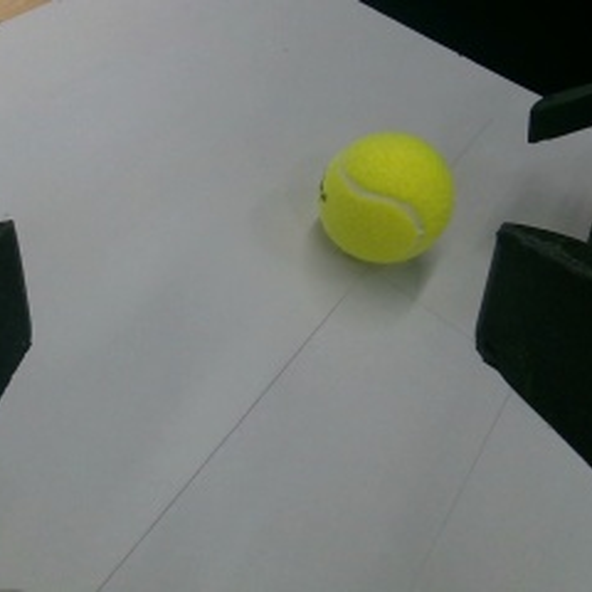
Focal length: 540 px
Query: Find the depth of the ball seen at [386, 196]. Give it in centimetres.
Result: 24.8 cm
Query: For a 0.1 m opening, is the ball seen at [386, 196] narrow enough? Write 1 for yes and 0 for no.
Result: 1
